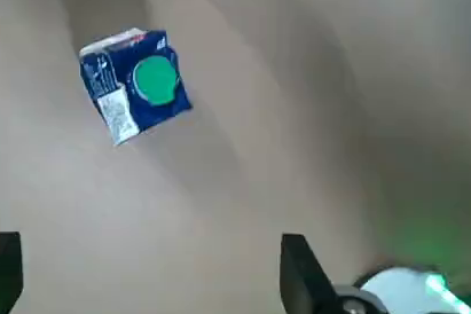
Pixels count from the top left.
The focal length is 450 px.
Q1. How far ahead of your fingertips is the milk carton near (134,83), counting only the way the gripper faces (cm)? Spell it out.
A1. Nineteen centimetres

Q2. Looking through the gripper camera, what's the vertical distance between the gripper's aim line and the milk carton near (134,83) (cm)? Spell it out.
A2. Four centimetres up

Q3. Align with the milk carton near (134,83): left or right?
A3. Left

